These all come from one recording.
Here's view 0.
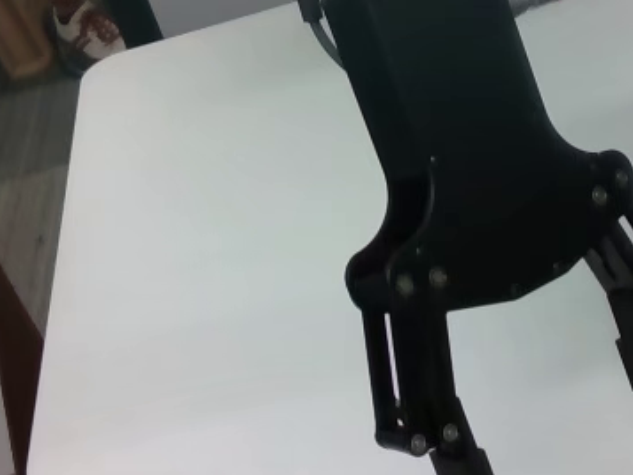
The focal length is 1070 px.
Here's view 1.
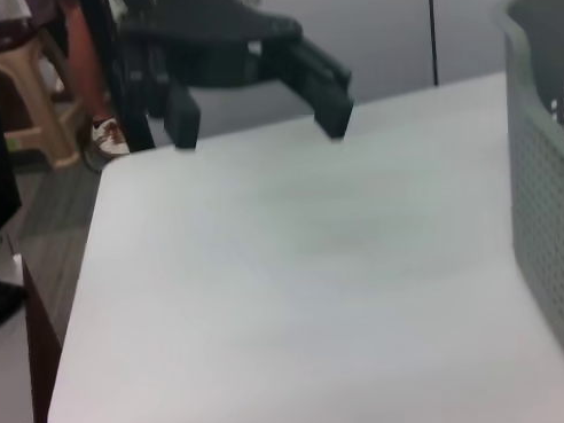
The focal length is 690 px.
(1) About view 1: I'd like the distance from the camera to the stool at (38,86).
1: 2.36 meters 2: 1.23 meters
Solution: 1
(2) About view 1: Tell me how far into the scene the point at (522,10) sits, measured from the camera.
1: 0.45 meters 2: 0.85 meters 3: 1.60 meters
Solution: 1
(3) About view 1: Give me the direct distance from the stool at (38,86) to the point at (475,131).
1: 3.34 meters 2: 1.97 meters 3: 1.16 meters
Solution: 2
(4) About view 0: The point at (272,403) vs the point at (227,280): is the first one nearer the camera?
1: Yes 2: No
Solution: 1
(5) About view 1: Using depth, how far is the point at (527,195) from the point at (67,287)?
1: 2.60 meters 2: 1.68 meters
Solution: 2
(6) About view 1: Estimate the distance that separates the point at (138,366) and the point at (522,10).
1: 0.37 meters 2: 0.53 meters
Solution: 1
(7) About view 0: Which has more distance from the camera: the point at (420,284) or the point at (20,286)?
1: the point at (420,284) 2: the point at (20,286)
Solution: 2
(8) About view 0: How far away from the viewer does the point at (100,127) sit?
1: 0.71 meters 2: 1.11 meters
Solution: 1
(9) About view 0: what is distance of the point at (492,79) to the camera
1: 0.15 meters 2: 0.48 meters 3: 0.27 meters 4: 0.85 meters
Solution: 3
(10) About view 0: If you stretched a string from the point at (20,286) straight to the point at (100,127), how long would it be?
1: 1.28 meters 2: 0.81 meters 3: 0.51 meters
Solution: 1
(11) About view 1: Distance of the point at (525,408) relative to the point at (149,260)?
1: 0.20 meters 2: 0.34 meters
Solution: 2
